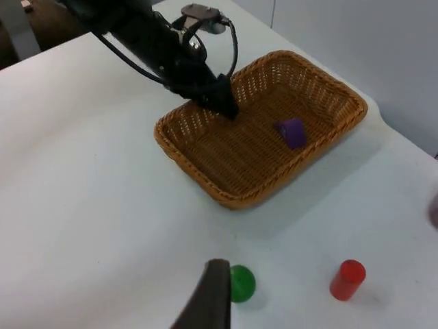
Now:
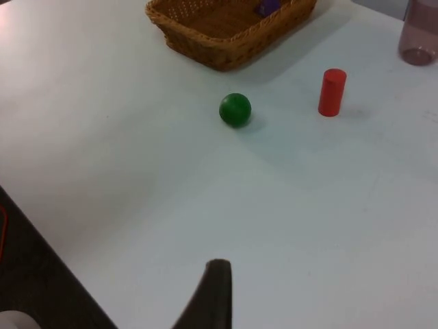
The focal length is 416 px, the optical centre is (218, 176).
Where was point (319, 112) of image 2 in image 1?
[331, 293]
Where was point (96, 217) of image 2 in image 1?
out of view
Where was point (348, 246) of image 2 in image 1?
out of view
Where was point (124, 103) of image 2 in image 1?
[119, 243]
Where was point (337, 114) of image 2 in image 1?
[349, 299]
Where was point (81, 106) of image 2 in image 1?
[72, 240]
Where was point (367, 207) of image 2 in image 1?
out of view
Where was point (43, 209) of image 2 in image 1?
out of view
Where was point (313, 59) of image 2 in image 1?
[333, 205]
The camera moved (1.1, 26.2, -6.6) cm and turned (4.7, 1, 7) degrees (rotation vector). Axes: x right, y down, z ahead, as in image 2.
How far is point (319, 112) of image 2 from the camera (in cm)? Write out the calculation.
In image 1: (331, 293)
Lens distortion: small
With the camera's turn undone = (331, 293) rotated by (-4.7, -1, -7) degrees = (342, 315)
Disparity in y = 315 - 112 = 203 px
Pixels from centre = 315 - 176 = 139 px
Depth = (focal length × move down - pixels from centre × move ahead) / disparity = (416 × 26.2 - 139 × (-6.6)) / 203 = (10899.2 - (-917.4)) / 203 = 11816.6 / 203 = 58.2 cm
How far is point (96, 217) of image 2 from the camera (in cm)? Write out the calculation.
In image 1: out of view, so can't triangulate
Depth ≈ 48.6 cm
